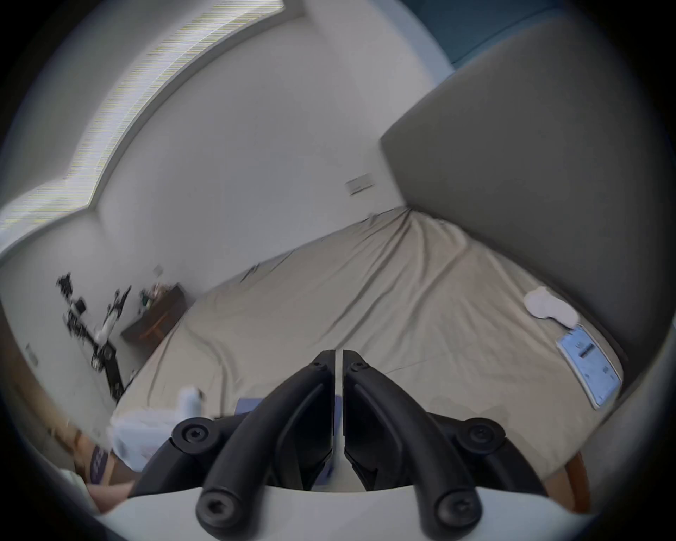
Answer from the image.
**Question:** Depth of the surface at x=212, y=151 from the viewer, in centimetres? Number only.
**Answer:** 118.0

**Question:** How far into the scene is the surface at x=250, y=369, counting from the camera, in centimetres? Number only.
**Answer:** 50.8

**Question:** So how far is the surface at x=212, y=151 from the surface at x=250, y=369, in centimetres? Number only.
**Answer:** 156.5

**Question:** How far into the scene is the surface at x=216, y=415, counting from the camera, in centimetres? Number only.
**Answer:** 37.9

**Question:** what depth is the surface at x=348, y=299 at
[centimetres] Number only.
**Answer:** 62.7

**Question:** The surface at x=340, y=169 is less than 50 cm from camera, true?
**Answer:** No

